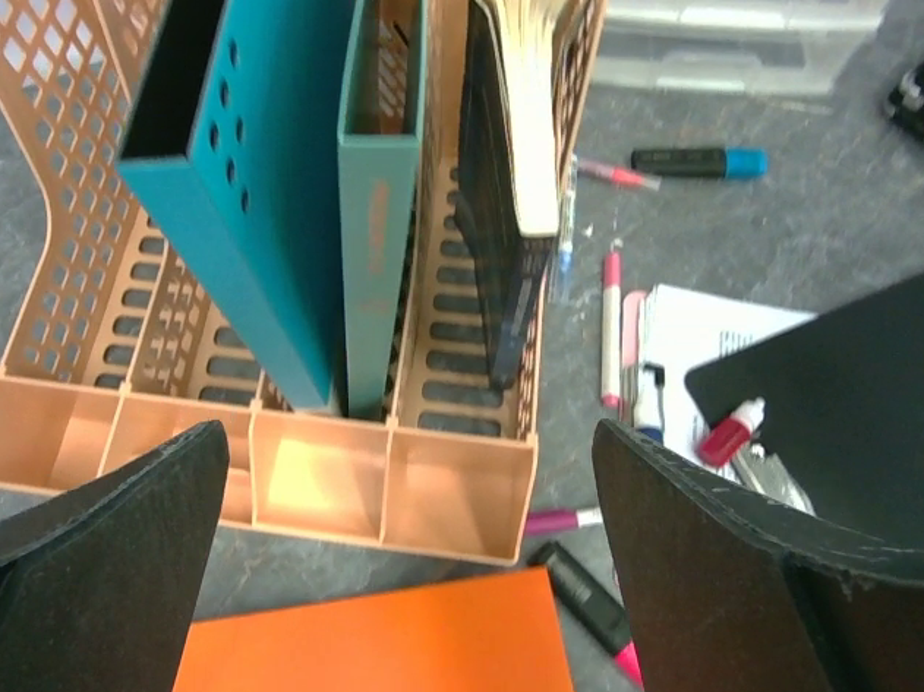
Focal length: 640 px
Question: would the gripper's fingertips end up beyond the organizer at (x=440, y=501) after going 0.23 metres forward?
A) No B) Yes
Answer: B) Yes

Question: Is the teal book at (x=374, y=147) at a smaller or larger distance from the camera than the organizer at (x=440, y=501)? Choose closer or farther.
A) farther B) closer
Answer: B) closer

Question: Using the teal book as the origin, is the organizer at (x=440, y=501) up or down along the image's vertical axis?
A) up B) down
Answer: B) down

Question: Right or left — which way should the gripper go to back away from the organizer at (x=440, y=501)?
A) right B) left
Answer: B) left

